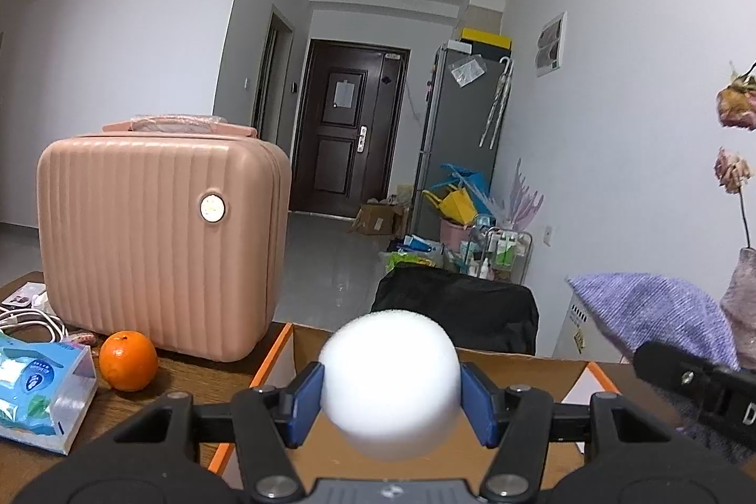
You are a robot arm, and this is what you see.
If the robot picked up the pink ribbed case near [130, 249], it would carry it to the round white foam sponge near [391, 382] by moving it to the right in the frame.
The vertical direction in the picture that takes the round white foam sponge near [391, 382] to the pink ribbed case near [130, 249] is up.
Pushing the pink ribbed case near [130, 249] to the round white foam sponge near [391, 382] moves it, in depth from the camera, closer
